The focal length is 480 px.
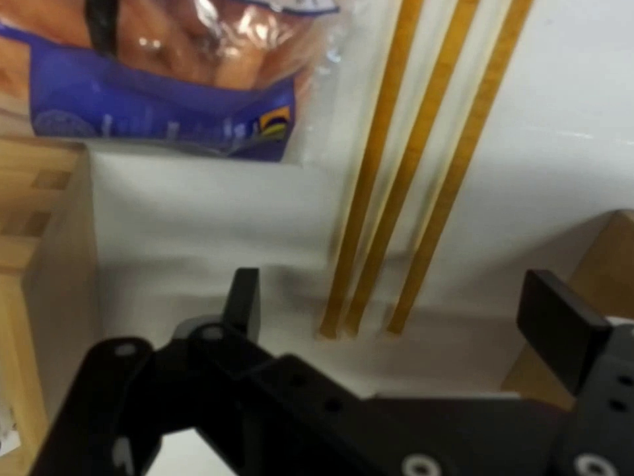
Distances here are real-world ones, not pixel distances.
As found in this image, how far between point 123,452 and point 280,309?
0.374ft

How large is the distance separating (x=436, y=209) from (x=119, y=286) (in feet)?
0.387

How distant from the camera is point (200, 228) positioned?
0.538 ft

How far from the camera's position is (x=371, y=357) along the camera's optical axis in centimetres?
21.7

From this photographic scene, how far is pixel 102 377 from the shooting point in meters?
0.097

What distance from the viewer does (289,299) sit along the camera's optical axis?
0.622ft

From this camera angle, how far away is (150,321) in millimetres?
186

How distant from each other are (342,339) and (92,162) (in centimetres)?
12.1

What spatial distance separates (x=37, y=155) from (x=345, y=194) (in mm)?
93

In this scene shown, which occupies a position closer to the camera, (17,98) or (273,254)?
(17,98)

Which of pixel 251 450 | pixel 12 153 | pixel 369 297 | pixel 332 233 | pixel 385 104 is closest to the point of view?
pixel 251 450

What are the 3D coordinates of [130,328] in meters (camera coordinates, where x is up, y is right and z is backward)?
(-0.035, -0.073, -0.186)

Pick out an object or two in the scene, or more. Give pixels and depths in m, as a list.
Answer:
- white counter (596,99): 0.158 m

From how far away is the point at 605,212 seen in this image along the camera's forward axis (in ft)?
0.614

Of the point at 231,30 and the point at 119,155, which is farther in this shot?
the point at 119,155

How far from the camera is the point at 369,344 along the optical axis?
0.212m

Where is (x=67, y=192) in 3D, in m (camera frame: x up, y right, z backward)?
(0.012, -0.064, -0.121)

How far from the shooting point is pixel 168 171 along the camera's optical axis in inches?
5.88
